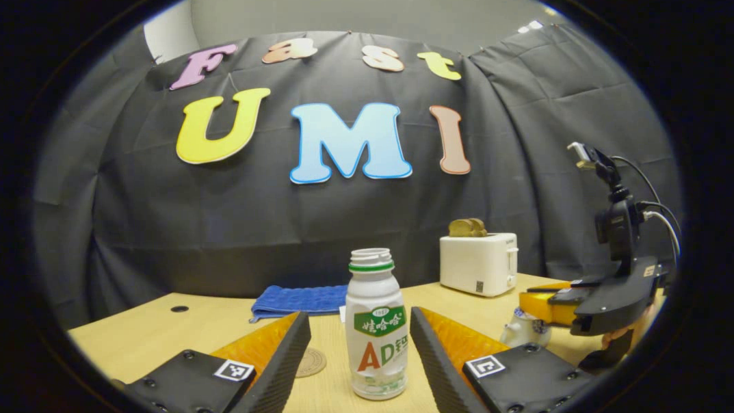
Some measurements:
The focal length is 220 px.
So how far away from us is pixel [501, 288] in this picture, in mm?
The camera is 471 millimetres from pixel [501, 288].

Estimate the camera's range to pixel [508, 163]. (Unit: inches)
Its depth is about 33.3 inches.

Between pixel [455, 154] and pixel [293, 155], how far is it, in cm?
Best guess: 60.7 centimetres.

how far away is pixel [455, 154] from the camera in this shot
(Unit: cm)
80.8 centimetres from the camera.

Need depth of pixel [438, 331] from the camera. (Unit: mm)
About 102 millimetres.

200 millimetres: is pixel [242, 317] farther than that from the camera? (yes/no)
yes

